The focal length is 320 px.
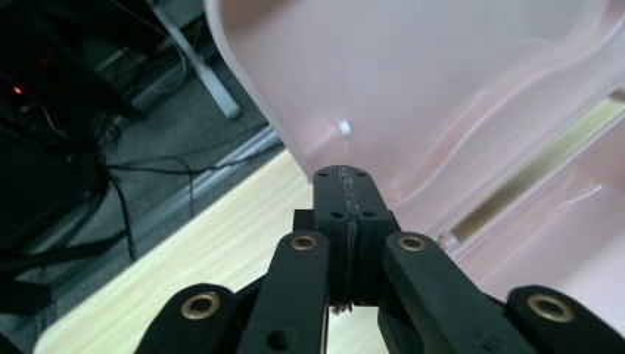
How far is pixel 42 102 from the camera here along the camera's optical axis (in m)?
1.445

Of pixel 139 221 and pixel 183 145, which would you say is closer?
pixel 139 221

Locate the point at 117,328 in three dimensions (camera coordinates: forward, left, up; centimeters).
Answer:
(34.8, 21.4, -16.5)

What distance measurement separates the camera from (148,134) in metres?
1.488

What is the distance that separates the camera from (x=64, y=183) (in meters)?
1.245

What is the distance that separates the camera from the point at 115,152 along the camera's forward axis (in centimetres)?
149.4

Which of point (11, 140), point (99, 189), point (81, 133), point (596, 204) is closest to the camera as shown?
point (596, 204)

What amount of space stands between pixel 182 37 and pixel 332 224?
5.028 feet

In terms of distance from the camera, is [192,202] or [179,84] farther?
[179,84]

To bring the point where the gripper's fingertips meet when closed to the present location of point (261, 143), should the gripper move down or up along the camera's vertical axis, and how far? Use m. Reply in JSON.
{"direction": "up", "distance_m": 0.139}

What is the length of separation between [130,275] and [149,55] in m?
1.722

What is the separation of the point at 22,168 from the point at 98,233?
34.0 centimetres

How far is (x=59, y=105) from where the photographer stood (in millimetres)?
1501

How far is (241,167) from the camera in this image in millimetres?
1233

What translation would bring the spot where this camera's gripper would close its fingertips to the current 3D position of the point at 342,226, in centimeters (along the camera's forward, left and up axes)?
(-3.0, 0.2, -0.5)

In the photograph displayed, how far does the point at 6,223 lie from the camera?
1.187 m

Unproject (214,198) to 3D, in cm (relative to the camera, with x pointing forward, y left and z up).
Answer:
(119.9, 36.7, -7.9)

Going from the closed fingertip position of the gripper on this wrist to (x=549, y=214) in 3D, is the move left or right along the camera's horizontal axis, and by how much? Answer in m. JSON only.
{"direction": "right", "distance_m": 0.195}

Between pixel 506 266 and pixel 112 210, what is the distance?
1440 millimetres

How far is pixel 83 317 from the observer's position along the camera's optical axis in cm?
36.7

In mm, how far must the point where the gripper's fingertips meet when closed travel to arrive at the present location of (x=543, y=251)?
243

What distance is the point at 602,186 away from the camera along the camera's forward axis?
0.273m

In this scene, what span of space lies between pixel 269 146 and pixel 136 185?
60.9 centimetres

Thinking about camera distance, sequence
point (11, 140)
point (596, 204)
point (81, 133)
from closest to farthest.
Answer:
point (596, 204) < point (11, 140) < point (81, 133)

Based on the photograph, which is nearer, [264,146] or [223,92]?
[264,146]

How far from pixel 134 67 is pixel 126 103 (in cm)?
65.1

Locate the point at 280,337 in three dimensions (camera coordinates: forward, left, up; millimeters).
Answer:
(50, 5, -25)
